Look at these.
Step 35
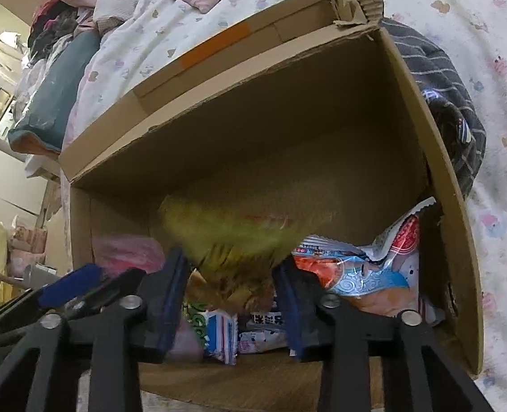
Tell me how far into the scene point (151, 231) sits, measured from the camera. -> Maybe 29.8 cm.
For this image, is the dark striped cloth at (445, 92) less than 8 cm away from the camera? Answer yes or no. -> no
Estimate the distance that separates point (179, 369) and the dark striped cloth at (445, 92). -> Just about 29.8 cm.
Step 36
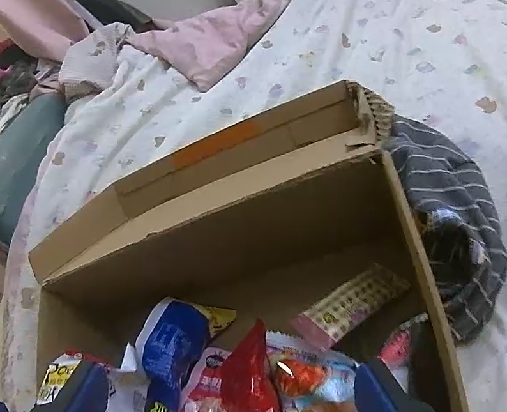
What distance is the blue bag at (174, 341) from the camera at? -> I'd say 26.7 cm.
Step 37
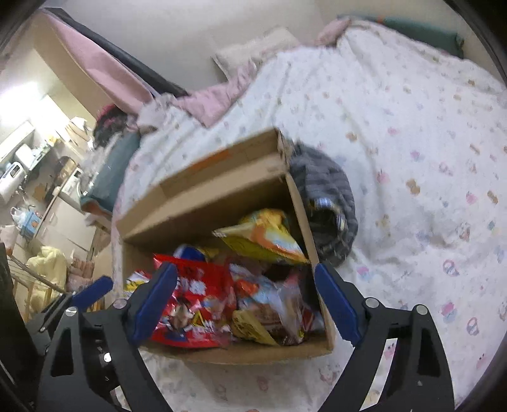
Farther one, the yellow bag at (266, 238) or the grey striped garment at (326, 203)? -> The grey striped garment is further away.
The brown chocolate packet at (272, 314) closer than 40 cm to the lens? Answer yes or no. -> yes
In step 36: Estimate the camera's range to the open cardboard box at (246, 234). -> That's 26.4 cm.
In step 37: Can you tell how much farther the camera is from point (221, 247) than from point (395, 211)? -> Looks like 9.3 cm.
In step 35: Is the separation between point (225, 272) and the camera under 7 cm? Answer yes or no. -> no
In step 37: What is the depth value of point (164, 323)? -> I'd say 18.3 cm.
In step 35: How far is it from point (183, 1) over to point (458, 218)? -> I'd say 75.0 cm.
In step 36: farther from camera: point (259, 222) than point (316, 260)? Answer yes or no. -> no
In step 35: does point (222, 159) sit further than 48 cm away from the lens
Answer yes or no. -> no
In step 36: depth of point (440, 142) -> I'd estimate 31.4 cm.
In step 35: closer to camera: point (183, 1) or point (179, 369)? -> Point (179, 369) is in front.
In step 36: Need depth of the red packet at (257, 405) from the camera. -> Roughly 21.7 cm from the viewpoint.
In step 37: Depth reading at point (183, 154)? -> I'd estimate 57.6 cm.
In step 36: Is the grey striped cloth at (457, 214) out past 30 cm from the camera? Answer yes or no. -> no
